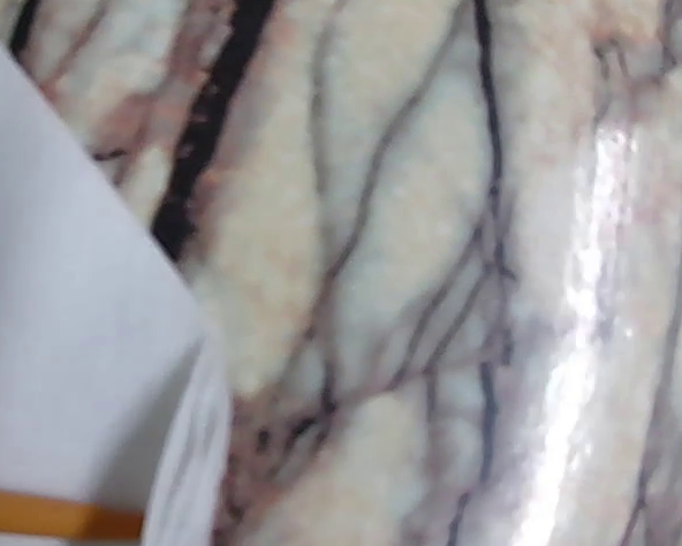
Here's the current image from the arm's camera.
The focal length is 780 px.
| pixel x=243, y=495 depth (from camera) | 0.112 m. |
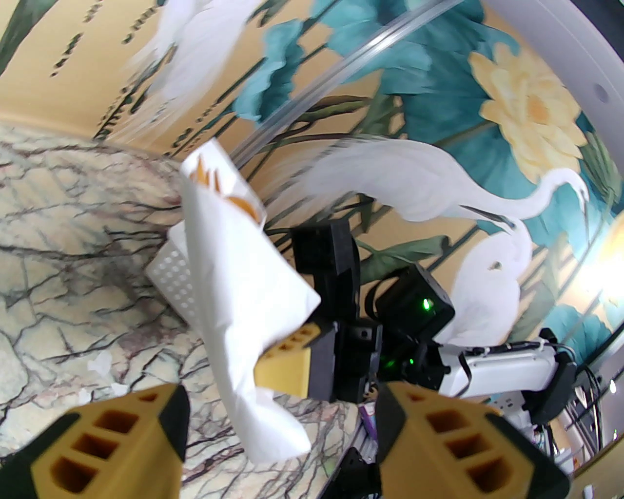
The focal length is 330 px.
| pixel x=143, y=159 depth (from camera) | 0.588 m. |
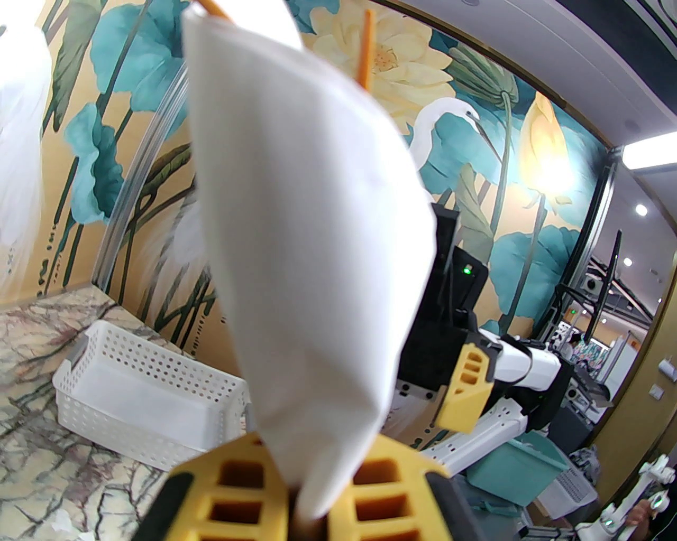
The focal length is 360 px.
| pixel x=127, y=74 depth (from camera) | 0.555 m. |
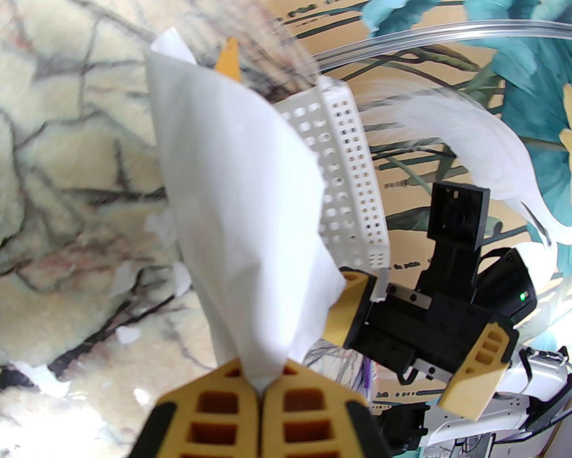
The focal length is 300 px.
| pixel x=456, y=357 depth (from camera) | 0.151 m. |
